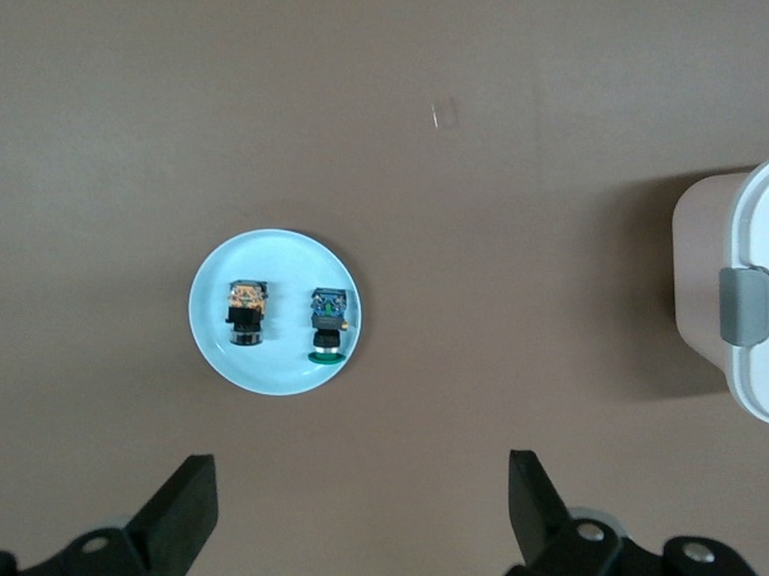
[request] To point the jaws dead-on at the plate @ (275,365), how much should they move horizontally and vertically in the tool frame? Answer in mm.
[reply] left: 126 millimeters, then down: 74 millimeters
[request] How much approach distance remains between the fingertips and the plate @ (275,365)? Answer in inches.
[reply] 15.2 inches
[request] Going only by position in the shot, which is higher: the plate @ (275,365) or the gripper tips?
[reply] the plate @ (275,365)
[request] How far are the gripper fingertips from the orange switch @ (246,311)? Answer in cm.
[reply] 38.1 centimeters
